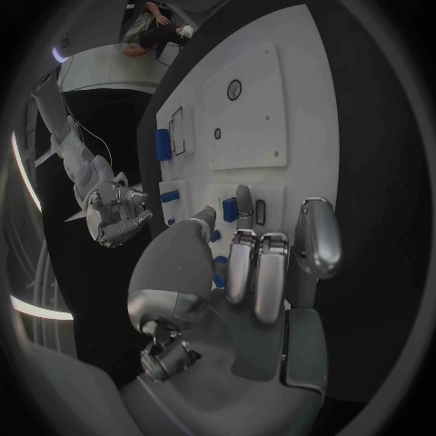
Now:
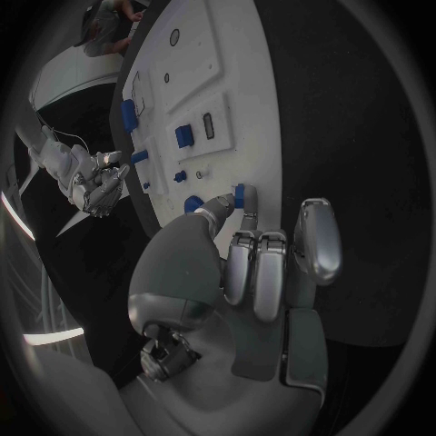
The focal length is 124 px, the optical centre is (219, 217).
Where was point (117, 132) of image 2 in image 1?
[144, 149]
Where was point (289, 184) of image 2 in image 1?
[321, 284]
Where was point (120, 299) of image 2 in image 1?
[117, 304]
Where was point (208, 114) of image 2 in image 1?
[263, 202]
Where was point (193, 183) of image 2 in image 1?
[227, 248]
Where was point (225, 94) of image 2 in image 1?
[285, 189]
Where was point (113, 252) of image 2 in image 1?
[118, 257]
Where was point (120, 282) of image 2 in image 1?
[120, 288]
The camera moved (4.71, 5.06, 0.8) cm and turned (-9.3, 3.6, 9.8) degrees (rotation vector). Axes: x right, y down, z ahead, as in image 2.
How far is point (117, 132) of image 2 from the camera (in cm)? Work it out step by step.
Same point in image 1: (144, 149)
Lens distortion: too large to triangulate
Depth by eye: about 37.4 cm
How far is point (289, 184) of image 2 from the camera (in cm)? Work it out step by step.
Same point in image 1: (321, 284)
Lens distortion: too large to triangulate
Depth by eye: about 11.5 cm
